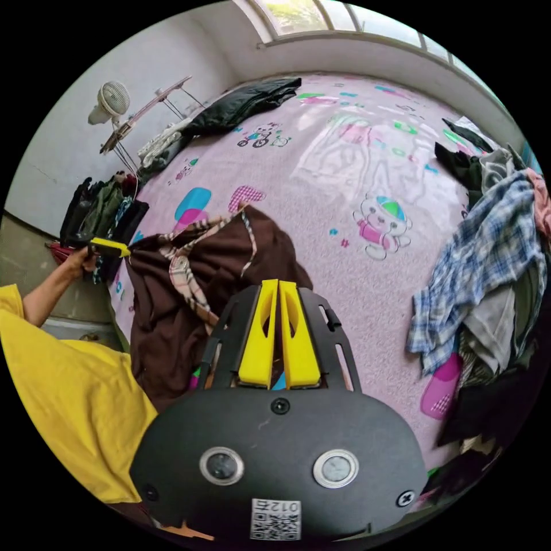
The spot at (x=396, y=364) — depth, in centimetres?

21.3 centimetres.

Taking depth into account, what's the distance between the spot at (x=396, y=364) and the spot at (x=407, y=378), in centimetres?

4.0 centimetres.

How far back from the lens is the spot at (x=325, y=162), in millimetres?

365 millimetres.

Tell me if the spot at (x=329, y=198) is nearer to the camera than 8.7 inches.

No.

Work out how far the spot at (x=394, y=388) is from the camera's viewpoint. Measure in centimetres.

20.2 centimetres.

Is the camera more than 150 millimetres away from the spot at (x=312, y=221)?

Yes.

